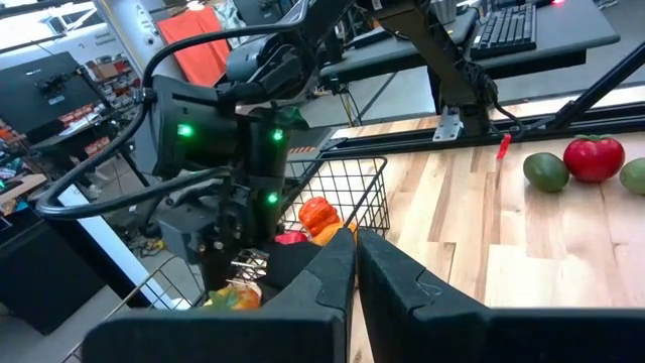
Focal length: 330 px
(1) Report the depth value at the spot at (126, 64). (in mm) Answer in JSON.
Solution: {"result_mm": 4859}
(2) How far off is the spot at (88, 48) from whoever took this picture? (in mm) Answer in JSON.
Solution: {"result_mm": 4418}
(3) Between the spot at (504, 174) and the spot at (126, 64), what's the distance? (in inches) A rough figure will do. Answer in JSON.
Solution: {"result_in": 225}
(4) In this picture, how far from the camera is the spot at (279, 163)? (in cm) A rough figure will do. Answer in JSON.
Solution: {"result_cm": 31}
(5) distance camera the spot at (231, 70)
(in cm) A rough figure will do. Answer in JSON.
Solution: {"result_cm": 31}
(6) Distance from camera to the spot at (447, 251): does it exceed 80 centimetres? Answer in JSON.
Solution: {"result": false}
